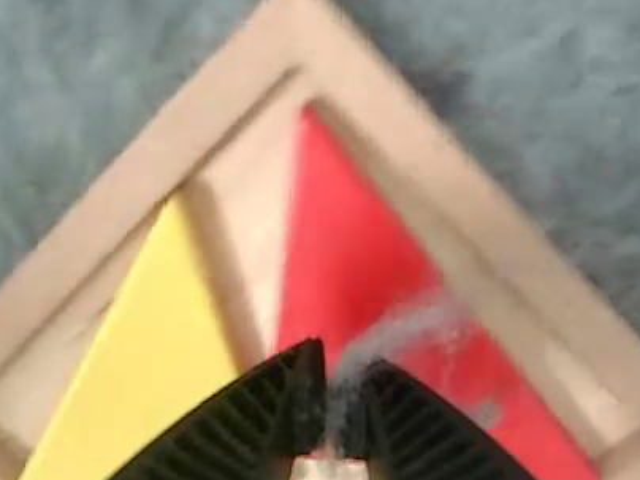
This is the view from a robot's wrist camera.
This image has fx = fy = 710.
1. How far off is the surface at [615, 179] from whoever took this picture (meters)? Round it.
around 0.13 meters
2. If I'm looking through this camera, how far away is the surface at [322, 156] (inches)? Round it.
around 5 inches
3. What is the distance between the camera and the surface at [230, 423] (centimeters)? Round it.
around 11 centimeters
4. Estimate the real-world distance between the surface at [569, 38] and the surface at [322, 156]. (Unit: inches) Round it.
around 2 inches
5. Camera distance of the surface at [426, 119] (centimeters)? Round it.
around 13 centimeters
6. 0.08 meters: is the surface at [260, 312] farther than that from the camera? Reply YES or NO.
YES
